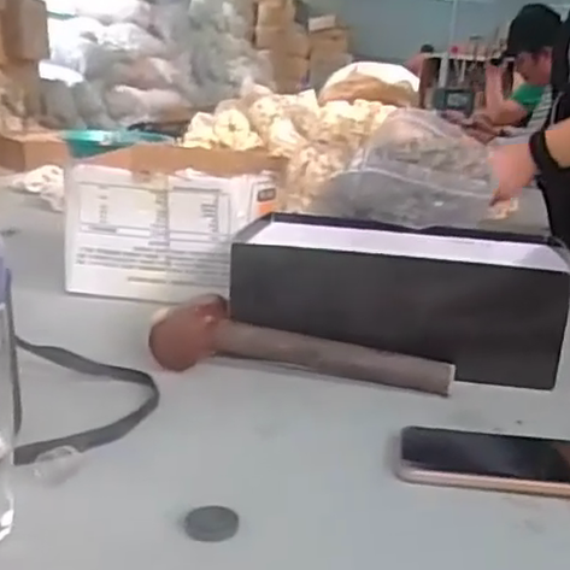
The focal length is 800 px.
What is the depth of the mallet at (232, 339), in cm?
74.2
